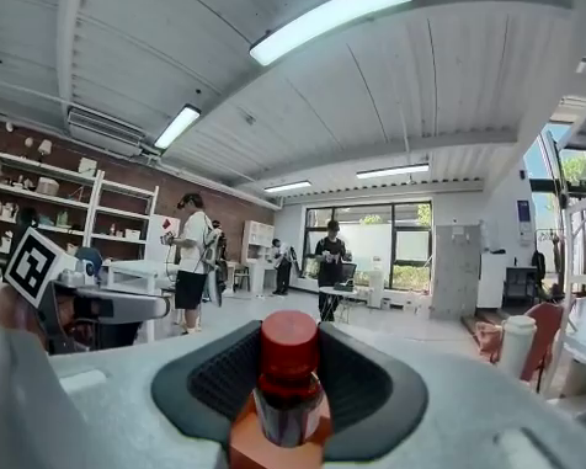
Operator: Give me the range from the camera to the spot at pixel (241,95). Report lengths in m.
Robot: 1.647 m.
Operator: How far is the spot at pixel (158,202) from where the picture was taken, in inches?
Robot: 134.8 in.
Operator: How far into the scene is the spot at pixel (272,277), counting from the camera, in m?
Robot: 5.664 m.
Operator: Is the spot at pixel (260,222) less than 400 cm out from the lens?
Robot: Nope.
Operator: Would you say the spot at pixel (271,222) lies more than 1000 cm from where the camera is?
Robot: Nope.
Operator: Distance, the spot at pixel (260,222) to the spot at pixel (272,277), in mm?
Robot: 1782 mm.
